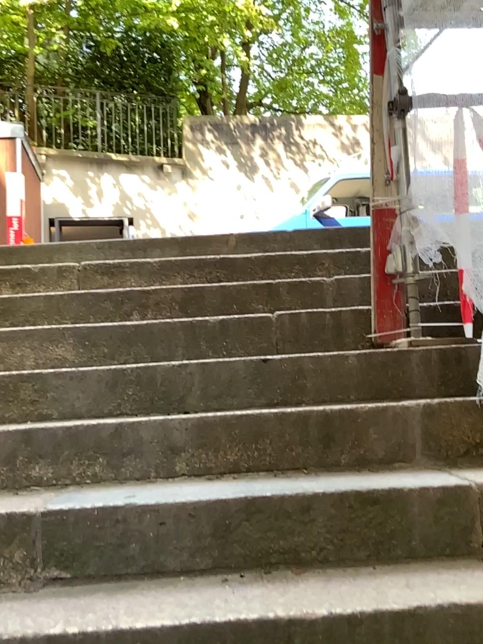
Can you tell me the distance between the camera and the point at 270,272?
3431mm

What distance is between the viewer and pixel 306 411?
228 cm

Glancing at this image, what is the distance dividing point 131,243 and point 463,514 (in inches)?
97.7

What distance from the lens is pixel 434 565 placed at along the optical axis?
1.74 m

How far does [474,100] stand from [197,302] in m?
1.45

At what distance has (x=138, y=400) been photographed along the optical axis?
8.06 feet

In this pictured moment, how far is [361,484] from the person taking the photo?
1.91 metres

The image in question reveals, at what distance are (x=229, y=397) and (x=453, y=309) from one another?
930mm

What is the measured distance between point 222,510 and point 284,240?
221 centimetres

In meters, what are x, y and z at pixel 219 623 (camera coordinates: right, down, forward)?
(-0.04, 0.56, 1.49)

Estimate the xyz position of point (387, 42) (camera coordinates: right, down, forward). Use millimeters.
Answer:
(543, -1042, 2867)

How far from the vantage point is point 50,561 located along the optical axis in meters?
1.81

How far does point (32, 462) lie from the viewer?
7.14 feet

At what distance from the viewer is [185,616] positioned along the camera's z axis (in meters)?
1.53

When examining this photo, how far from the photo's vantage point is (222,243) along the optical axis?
12.8ft

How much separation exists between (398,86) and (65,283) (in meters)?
1.61

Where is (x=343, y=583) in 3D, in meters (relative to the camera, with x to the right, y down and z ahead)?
(0.21, 0.54, 1.62)

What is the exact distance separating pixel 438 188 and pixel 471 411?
718mm
